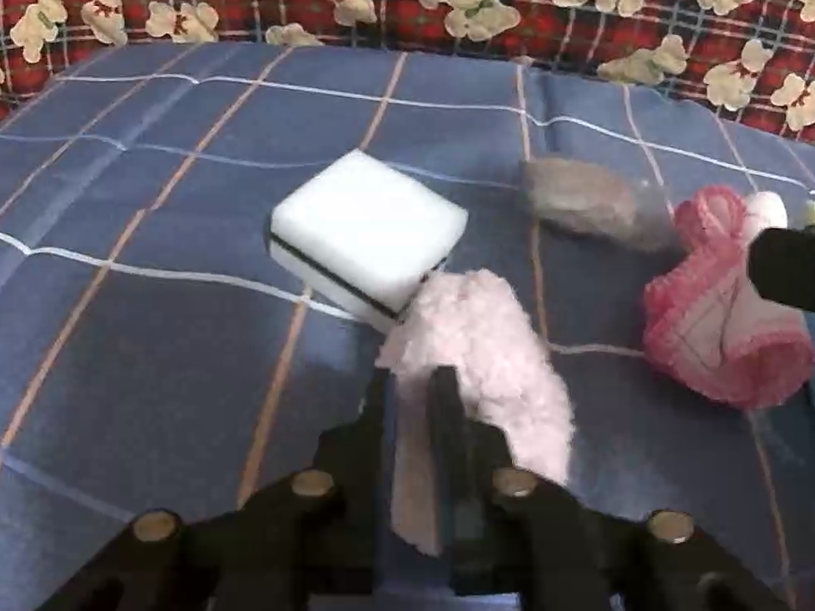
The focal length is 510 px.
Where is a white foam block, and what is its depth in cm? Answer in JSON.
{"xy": [363, 232], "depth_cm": 17.9}
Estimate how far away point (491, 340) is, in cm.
12.8
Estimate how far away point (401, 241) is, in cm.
18.0
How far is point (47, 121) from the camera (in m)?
0.276
